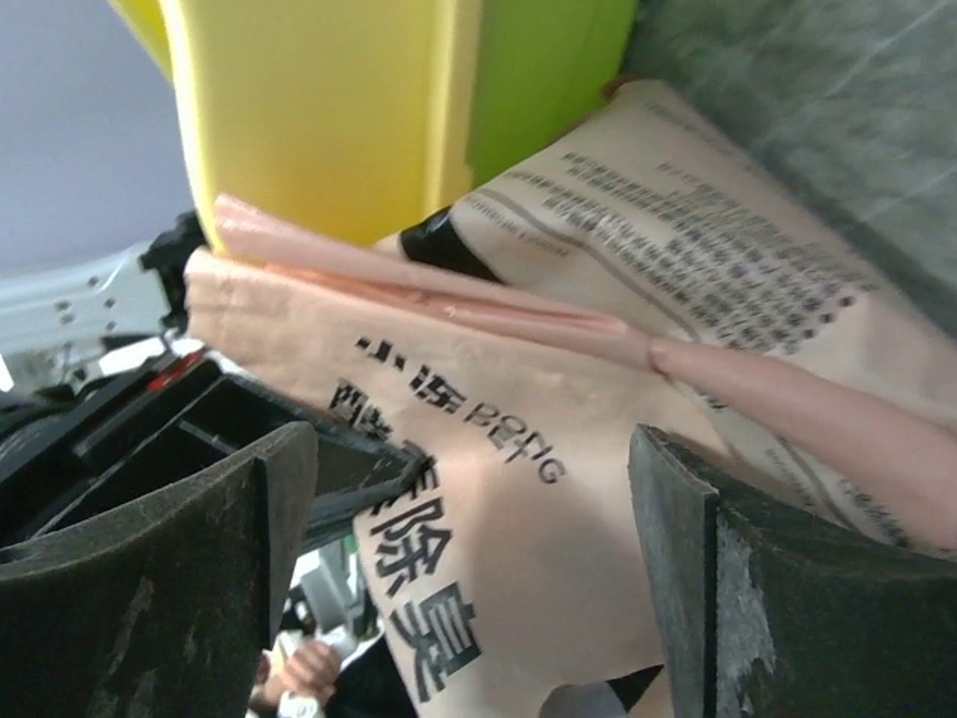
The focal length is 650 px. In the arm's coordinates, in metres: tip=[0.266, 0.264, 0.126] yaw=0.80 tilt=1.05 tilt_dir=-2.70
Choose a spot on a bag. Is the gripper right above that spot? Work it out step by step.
Bag: at (637, 223)
Where the gripper would land: (548, 408)
Offset right in the picture ≈ -0.004 m
Offset up in the picture ≈ 0.041 m
Picture right, in the arm's axes = (cos(yaw), sin(yaw)) = (cos(0.80), sin(0.80)) = (0.697, 0.717)
Picture up, in the arm's axes = (-sin(yaw), cos(yaw)) = (-0.717, 0.697)
Move = offset right × picture right + offset up × picture up = -0.004 × (0.697, 0.717) + 0.041 × (-0.717, 0.697) = (-0.032, 0.026) m
Target = tip + move = (0.266, 0.264) + (-0.032, 0.026) = (0.234, 0.290) m
Distance to move = √((-0.032)² + 0.026²) = 0.041 m
Lined up (within 0.02 m)? 0.041 ≥ 0.02, so no
